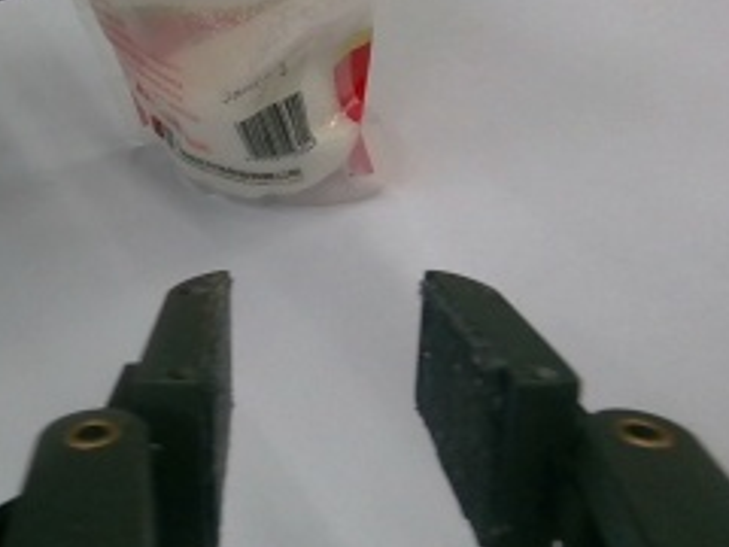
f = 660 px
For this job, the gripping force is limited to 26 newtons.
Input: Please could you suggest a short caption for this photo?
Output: Plastic package beyond a dark gripper
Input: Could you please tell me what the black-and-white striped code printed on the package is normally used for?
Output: Scanning to identify a product
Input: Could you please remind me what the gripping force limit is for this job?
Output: The gripping force limit is 26 newtons.
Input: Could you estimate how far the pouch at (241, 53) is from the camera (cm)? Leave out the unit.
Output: 20.4
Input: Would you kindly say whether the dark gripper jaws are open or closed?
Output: The gripper jaws are open, with a gap between them.
